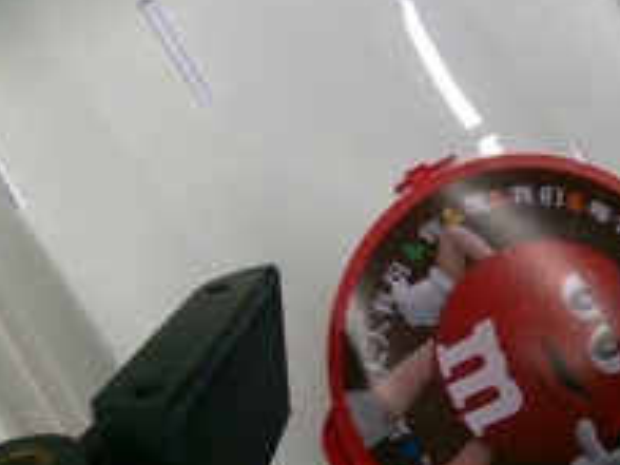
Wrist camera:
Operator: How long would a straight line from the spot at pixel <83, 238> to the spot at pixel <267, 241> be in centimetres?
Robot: They're about 4.5 cm apart.
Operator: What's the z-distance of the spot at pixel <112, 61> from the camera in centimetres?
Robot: I'd estimate 19.7 cm.
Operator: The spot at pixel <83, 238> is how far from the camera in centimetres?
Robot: Roughly 18.9 cm from the viewpoint.
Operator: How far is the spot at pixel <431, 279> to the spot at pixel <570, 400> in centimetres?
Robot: About 2.8 cm.
